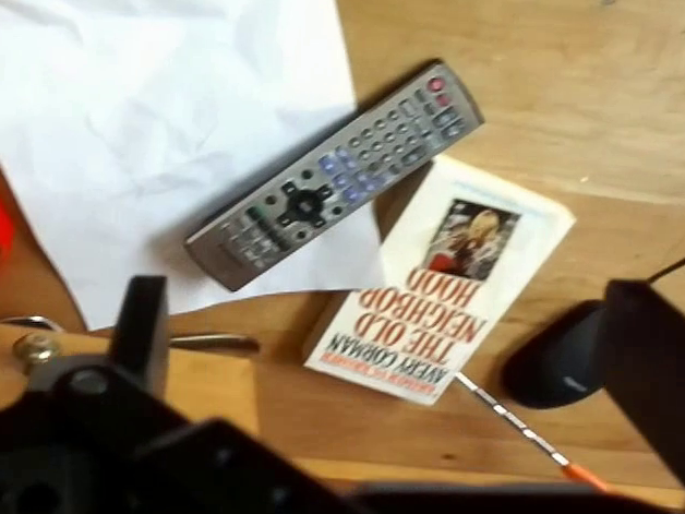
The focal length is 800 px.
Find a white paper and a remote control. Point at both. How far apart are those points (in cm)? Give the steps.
White paper: at (137, 15), depth ≈ 43.6 cm
Remote control: at (389, 141), depth ≈ 47.0 cm
Difference across the image ≈ 15.8 cm
Depth difference = 47.0 − 43.6 = 3.4 cm
Distance = √(difference across the image² + depth difference²) = √(15.8² + 3.4²) = 16.2 cm
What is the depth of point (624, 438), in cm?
63.2
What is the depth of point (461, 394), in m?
0.608
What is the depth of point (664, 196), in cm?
50.9
